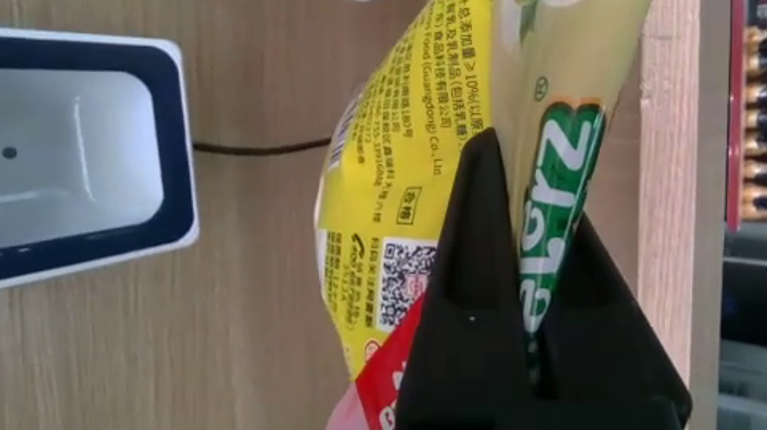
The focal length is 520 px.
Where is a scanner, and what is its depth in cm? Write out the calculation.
Pixel: (59, 155)
Endpoints: (74, 34), (74, 271)
Span in the image = 271 - 34 = 237 px
Physical span ≈ 9.0 cm
Distance from the camera = focal length · physical span / span in the image = 520 · 9.0 / 237 = 19.7 cm
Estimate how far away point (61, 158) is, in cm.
19.5
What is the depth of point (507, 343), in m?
0.073
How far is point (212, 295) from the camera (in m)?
0.316
